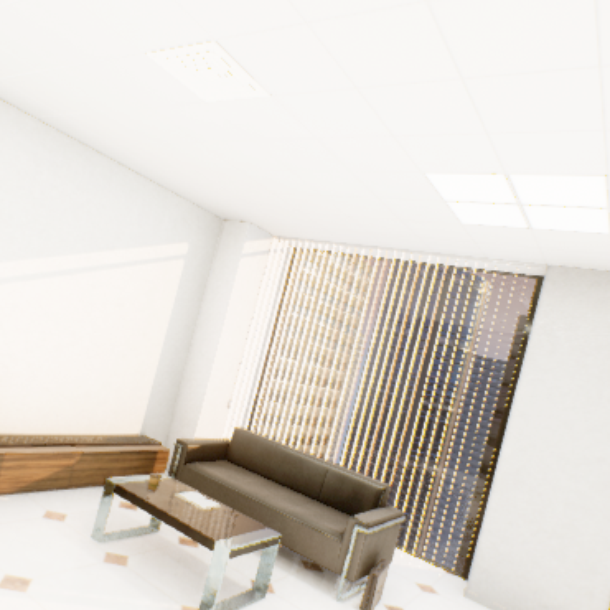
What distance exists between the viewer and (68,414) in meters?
4.82

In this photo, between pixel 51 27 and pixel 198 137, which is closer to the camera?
pixel 51 27

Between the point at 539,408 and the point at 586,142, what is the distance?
2.69 meters

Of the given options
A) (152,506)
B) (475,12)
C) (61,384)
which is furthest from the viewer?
(61,384)

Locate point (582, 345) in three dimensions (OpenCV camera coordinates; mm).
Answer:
(2284, 358, 4677)

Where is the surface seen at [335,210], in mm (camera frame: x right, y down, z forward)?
(236, -822, 4779)

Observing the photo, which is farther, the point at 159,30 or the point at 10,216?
the point at 10,216

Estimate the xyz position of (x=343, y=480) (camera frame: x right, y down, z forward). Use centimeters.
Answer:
(32, 157, 465)

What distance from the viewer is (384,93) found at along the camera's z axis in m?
2.64

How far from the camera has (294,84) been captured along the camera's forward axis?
274cm

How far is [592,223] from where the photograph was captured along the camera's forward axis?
3717 millimetres

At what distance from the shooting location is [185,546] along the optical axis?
13.0ft

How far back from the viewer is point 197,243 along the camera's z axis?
5.96 metres

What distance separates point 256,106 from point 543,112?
1471 mm

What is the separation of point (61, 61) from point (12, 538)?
3.06 m

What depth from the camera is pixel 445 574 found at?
5.08 meters

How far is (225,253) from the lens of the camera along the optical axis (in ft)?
20.2

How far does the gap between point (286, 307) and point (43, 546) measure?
4.08 meters

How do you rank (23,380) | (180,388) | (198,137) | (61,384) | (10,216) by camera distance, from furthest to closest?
1. (180,388)
2. (61,384)
3. (23,380)
4. (10,216)
5. (198,137)

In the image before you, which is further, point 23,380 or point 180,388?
point 180,388

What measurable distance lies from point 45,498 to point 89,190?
2.72 m

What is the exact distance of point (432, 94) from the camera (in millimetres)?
2567

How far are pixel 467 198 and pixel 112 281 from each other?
328cm
